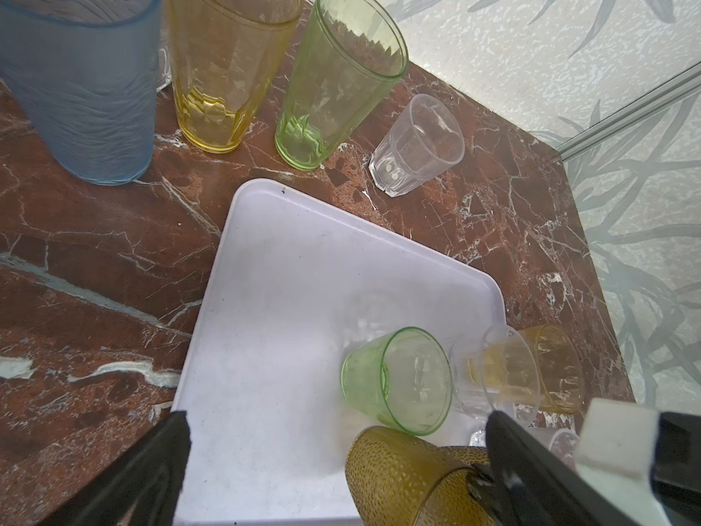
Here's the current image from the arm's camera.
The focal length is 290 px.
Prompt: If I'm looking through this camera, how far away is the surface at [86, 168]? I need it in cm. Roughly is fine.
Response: 20 centimeters

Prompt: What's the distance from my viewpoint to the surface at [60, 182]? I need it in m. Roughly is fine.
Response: 0.21 meters

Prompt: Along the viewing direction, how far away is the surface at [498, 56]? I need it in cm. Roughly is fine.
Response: 56 centimeters

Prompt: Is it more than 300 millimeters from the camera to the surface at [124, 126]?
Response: nope

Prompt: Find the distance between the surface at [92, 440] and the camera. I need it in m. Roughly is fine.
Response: 0.18 meters

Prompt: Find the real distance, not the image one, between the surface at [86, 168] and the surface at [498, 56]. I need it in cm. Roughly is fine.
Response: 66 centimeters

